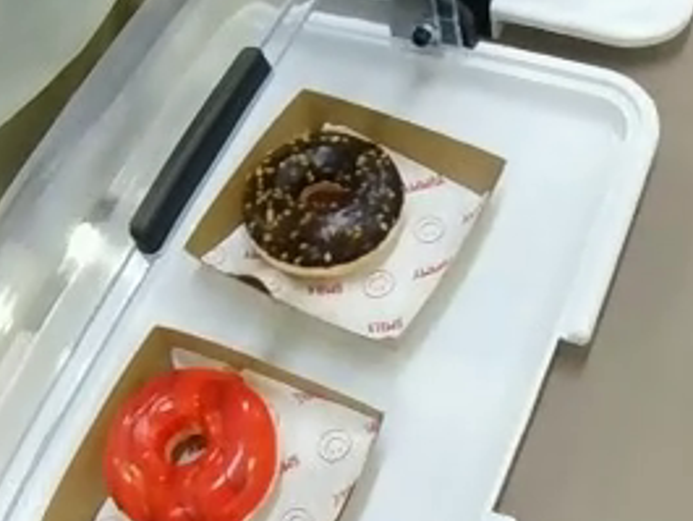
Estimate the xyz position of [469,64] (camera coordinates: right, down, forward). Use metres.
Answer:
(0.076, -0.123, 0.582)

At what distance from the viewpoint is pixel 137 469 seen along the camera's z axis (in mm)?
461

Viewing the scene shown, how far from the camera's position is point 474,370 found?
49.1cm

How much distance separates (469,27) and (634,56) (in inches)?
4.51

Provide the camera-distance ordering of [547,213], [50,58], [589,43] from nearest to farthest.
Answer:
1. [547,213]
2. [589,43]
3. [50,58]

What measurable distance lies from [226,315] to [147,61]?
17.5 cm

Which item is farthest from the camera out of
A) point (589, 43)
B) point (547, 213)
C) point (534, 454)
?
point (589, 43)

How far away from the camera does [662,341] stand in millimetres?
486

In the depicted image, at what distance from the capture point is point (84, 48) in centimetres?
89.8

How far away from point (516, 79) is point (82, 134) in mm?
284

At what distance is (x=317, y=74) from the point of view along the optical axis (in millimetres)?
601

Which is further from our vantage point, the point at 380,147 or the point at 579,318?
the point at 380,147

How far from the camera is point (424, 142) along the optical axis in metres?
0.55

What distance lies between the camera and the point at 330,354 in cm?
50.9

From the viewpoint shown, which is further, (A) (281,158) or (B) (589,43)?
(B) (589,43)

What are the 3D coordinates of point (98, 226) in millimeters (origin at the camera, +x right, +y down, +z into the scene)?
(-96, -13, 358)

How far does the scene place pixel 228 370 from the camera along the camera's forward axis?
0.50 metres

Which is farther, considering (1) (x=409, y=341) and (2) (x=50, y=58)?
(2) (x=50, y=58)

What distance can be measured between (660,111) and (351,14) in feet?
0.70

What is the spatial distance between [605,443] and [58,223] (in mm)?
286

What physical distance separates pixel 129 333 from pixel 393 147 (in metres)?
0.19

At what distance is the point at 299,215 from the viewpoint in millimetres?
525

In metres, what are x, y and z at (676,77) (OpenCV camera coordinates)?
(0.210, -0.119, 0.575)
